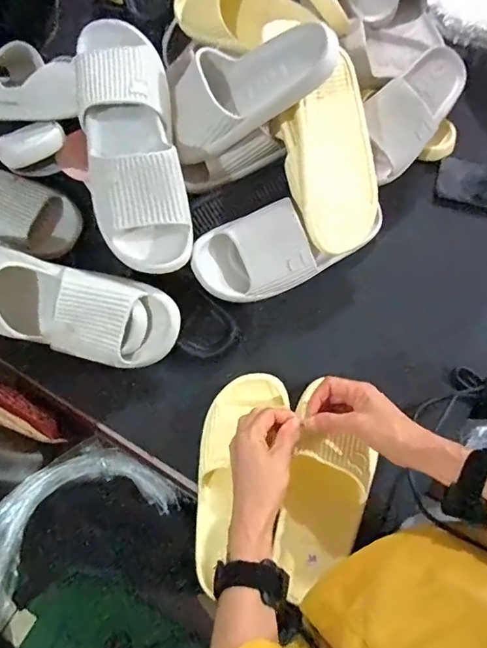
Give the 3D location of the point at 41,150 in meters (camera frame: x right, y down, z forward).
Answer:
(-0.251, -0.216, 0.582)

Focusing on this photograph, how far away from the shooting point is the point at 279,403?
1.912ft

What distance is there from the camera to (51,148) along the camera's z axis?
1.929ft

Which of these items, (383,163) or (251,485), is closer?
(251,485)

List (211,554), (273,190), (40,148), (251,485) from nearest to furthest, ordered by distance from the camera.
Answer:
(251,485)
(211,554)
(40,148)
(273,190)

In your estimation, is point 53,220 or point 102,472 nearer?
point 102,472

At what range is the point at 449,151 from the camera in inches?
28.07

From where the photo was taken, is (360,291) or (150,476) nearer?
(150,476)

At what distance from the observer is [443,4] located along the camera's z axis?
93.6 cm

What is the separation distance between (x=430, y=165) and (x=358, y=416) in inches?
17.27

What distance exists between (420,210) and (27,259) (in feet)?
1.860

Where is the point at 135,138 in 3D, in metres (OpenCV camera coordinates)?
(-0.132, -0.228, 0.574)

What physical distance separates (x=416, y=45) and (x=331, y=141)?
30.0 cm

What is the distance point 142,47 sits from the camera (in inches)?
23.17

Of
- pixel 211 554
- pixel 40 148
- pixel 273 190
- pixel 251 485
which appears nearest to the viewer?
pixel 251 485

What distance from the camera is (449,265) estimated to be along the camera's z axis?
28.86 inches

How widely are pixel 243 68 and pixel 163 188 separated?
0.171 m

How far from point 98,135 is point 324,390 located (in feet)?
1.352

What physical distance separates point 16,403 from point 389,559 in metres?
0.482

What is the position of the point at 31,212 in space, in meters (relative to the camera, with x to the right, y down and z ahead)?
(-0.305, -0.161, 0.673)

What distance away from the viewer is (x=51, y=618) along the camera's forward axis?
2.062 feet

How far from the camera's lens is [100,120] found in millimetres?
577

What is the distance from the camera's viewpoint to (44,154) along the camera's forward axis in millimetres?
585
